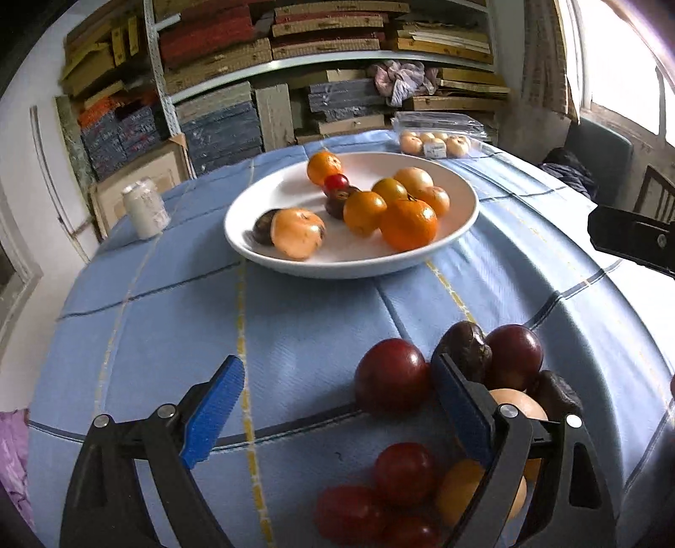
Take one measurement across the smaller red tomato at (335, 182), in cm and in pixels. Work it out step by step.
Actual span ≈ 3.0 cm
Edge pixels: (322, 187), (347, 178)
Span in pixels = √((347 − 322)² + (187 − 178)²) = 27 px
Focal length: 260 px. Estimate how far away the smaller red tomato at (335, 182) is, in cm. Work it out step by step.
Depth = focal length × actual span / span in pixels = 260 × 3.0 / 27 = 28.9 cm
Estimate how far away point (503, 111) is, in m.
1.12
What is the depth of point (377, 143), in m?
0.49
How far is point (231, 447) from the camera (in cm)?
11.9
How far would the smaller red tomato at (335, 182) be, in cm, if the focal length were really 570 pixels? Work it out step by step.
Depth = focal length × actual span / span in pixels = 570 × 3.0 / 27 = 63.3 cm
